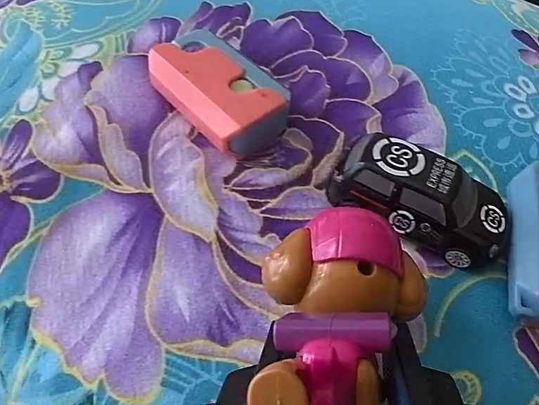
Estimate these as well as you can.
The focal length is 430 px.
Question: Swinging the camera left or right would put the black toy car at (390, 176) closer to the centre of view. Which is it?
Answer: right

Question: If the picture loses rows of pixels from its bottom, does the black toy car at (390, 176) outlast the toy dog at (347, 275)?
Answer: yes

Question: If this photo were printed across a two-page spread, which page would the black toy car at (390, 176) be on, left or right?
Answer: right

